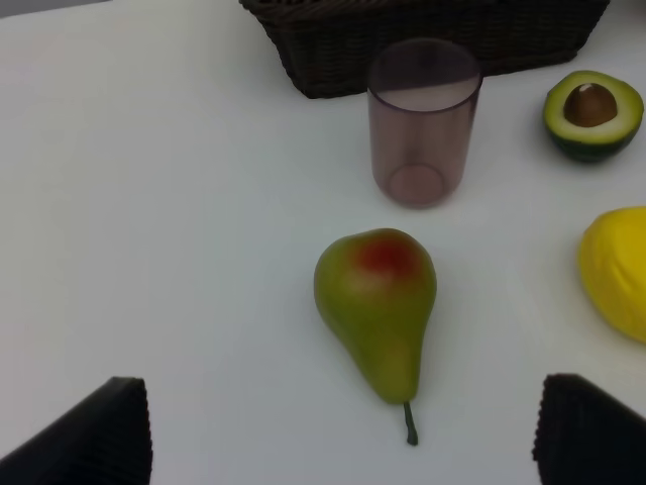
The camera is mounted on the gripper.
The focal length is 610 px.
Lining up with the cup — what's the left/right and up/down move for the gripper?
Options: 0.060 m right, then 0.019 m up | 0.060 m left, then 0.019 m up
0.060 m right, then 0.019 m up
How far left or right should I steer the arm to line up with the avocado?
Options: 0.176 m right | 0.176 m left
0.176 m right
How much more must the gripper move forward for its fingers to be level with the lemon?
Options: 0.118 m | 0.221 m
0.221 m
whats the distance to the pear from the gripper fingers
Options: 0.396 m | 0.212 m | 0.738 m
0.212 m
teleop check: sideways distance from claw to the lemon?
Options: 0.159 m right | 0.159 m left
0.159 m right
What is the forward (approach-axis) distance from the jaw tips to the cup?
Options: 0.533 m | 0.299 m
0.299 m
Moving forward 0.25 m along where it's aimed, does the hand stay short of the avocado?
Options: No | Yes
Yes
